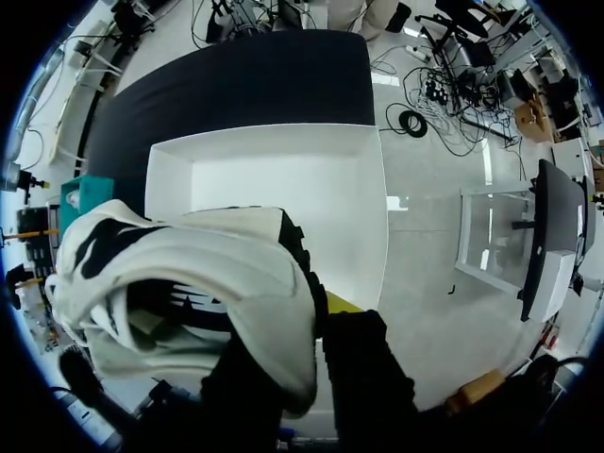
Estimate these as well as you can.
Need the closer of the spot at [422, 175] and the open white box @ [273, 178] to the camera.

open white box @ [273, 178]

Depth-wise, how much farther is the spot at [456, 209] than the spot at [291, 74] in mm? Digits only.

711

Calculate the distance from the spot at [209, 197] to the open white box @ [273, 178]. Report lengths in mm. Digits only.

149

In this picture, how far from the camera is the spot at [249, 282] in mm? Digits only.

75

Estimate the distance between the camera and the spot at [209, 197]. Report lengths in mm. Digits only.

397

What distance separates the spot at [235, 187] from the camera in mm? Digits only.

391

